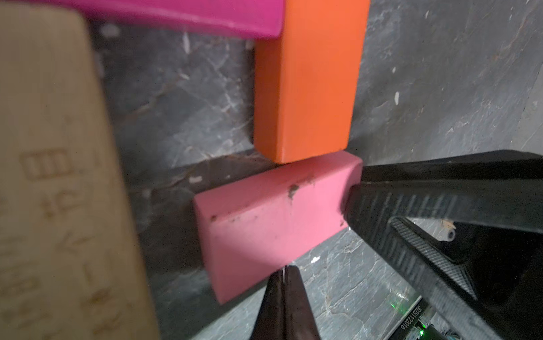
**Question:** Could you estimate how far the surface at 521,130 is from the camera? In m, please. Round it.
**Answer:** Approximately 0.34 metres.

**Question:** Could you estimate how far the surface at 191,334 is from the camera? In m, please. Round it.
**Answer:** Approximately 0.08 metres.

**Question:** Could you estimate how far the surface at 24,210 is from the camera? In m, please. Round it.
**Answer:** Approximately 0.04 metres.

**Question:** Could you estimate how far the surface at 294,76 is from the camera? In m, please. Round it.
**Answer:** Approximately 0.05 metres.

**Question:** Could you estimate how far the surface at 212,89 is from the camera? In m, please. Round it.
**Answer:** Approximately 0.06 metres.

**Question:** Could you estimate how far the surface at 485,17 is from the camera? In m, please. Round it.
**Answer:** Approximately 0.13 metres.

